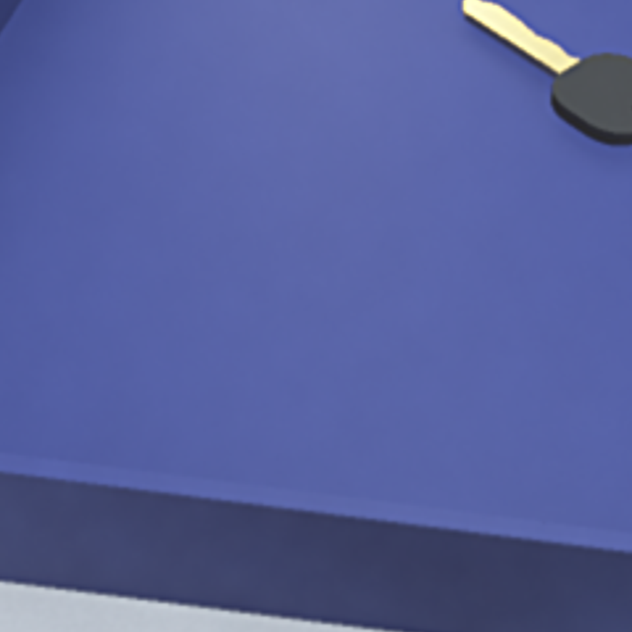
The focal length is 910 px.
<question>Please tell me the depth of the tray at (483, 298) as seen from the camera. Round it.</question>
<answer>Roughly 6 in.</answer>
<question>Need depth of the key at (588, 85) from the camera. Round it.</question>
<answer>Roughly 8 in.</answer>
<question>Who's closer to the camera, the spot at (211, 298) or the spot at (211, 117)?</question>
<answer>The spot at (211, 298).</answer>
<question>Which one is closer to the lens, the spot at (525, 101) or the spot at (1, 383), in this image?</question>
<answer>The spot at (1, 383).</answer>
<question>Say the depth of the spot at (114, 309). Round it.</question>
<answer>Roughly 7 in.</answer>
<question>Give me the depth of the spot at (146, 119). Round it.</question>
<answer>Roughly 8 in.</answer>
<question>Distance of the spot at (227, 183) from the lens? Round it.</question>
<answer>Roughly 7 in.</answer>
